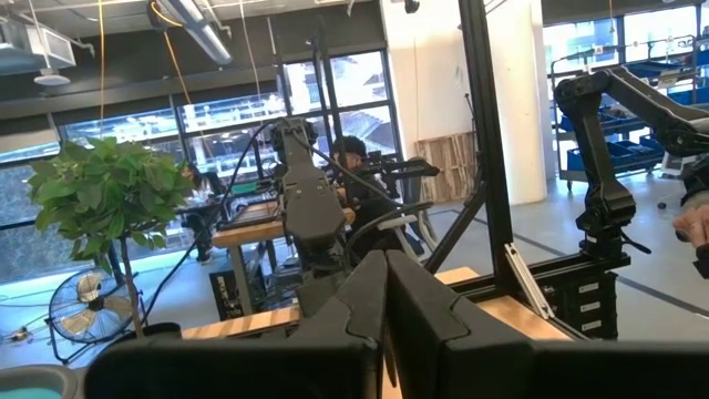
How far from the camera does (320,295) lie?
36.4 cm

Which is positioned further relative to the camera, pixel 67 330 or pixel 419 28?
pixel 419 28

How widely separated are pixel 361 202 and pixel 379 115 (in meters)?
2.778

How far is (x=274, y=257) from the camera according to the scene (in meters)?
2.986

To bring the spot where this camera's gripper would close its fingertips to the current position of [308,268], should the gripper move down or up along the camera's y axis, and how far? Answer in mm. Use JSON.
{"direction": "down", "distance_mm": 59}

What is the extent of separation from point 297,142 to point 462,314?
53.6 cm

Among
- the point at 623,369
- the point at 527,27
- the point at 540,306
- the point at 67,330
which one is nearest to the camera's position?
the point at 623,369

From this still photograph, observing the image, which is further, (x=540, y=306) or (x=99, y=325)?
(x=99, y=325)

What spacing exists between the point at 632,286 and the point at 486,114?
8.055ft

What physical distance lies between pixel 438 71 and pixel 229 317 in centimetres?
374.1

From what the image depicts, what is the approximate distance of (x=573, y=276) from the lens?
0.728 metres

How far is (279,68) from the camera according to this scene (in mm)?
3948

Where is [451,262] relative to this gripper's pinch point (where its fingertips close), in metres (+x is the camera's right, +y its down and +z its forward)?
(0.810, 0.493, 3.004)

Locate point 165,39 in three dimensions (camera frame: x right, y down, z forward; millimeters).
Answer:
(-2097, -1795, 3899)

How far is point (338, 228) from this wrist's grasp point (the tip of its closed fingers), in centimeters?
27.5

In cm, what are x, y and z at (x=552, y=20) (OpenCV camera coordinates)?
(236.5, -221.0, 430.1)

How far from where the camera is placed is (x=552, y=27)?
14.126 feet

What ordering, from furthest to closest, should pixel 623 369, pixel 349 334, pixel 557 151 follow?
pixel 557 151 → pixel 349 334 → pixel 623 369

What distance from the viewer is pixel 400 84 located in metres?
4.550

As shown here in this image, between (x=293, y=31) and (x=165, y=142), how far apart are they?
1896 millimetres

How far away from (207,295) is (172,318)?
39.5 centimetres

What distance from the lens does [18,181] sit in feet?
13.179

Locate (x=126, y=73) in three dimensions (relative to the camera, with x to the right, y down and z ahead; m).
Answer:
(-2.544, -1.431, 3.930)

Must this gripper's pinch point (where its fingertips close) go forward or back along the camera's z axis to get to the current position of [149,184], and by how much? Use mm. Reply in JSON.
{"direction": "forward", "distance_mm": 401}

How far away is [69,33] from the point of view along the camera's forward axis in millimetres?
3926

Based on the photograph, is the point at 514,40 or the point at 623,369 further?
the point at 514,40

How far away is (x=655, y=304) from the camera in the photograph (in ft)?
7.031
